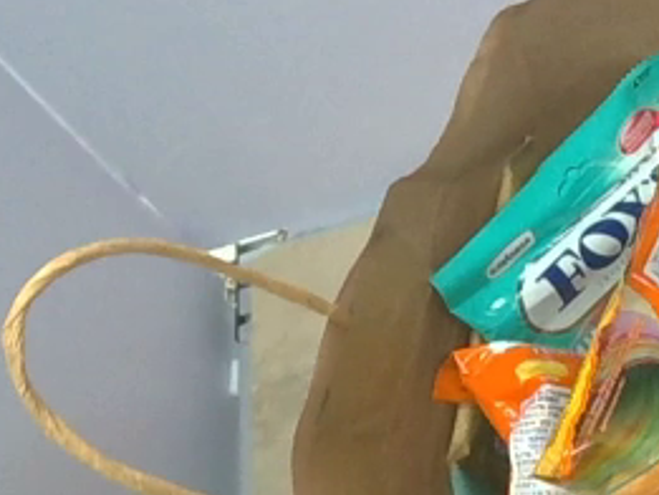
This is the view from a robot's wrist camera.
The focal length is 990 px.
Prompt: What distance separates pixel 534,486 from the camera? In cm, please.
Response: 29.5 cm

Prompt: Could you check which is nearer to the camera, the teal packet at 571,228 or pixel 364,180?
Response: the teal packet at 571,228

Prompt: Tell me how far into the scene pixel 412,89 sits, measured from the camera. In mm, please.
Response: 614 mm

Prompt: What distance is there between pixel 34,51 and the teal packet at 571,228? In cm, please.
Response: 34.7 cm

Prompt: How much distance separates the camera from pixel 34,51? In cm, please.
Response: 59.2 cm

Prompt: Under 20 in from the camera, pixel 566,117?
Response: yes

